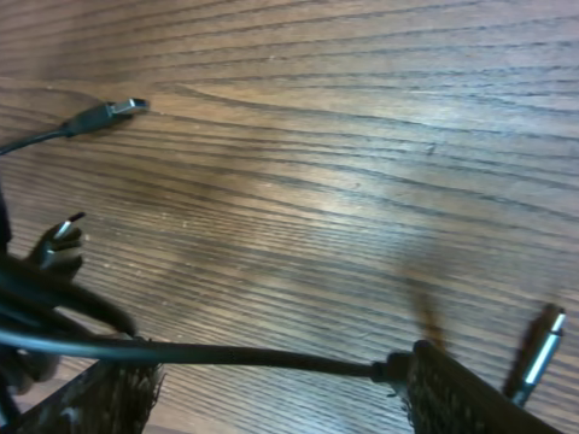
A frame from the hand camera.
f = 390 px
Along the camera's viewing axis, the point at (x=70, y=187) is 21.7 centimetres out.
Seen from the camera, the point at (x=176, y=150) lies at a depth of 19.2 centimetres.
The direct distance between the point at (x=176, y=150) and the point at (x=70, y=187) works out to 7.4 centimetres.
